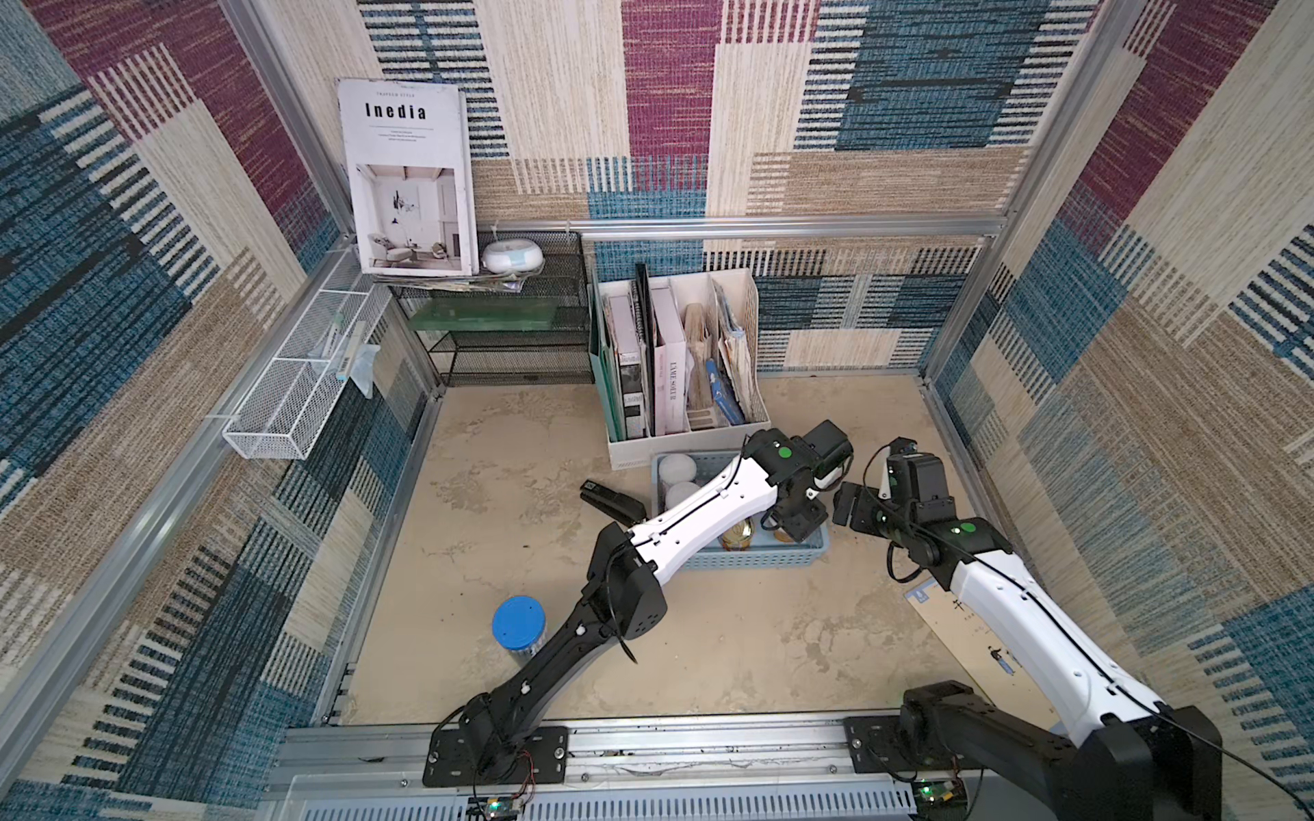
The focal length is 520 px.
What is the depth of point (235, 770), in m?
0.682
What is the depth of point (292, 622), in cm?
79.2
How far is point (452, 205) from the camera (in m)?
0.799
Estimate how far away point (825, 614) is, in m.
0.880
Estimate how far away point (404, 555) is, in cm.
96.1
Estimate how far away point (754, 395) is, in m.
1.083
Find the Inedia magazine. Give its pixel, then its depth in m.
(413, 167), 0.782 m
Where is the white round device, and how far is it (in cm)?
(501, 255), 89.6 cm
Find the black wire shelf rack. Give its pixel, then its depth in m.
(534, 335), 1.180 m
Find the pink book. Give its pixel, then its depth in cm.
(668, 326), 96.4 cm
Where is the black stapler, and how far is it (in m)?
(622, 507), 0.961 m
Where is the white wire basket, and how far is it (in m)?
(277, 418), 0.711 m
